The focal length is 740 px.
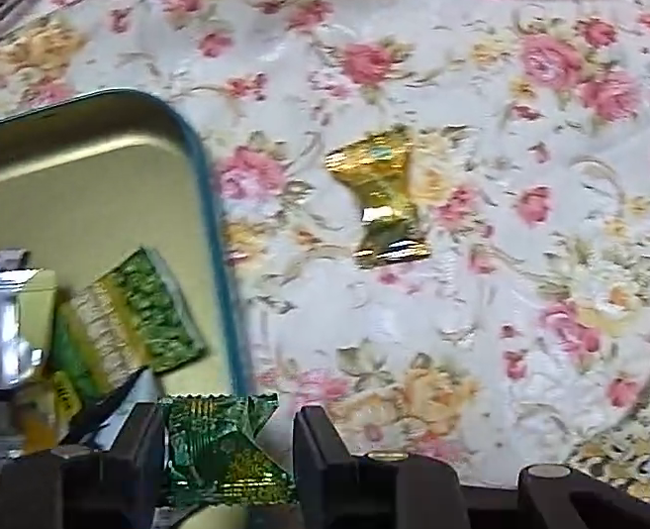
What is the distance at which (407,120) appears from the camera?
0.296 metres

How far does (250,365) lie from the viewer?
10.47 inches

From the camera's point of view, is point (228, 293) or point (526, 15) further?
point (526, 15)

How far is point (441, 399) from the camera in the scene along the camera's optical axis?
0.268 metres

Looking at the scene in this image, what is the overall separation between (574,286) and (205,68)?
7.04 inches

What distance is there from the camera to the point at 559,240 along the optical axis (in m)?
0.279

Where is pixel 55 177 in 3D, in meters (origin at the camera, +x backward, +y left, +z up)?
(-0.302, 0.116, 0.037)

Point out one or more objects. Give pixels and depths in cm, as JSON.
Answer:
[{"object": "gold twisted candy", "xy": [380, 203], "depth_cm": 27.6}, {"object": "green foil-wrapped candy", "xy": [226, 450], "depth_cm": 14.0}, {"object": "floral cloth", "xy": [612, 109], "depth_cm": 28.9}]

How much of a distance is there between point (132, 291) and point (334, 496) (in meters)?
0.193

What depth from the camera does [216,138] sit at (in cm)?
30.2

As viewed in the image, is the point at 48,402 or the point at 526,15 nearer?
the point at 48,402

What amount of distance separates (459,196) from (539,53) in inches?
2.99

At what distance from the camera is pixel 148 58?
0.307 m

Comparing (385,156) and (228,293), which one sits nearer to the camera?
(228,293)

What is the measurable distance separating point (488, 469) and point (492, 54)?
0.169 m

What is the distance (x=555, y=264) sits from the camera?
0.909 feet

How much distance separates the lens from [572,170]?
0.286 meters

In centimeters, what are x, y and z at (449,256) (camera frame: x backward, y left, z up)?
(-28.2, -4.8, 0.3)
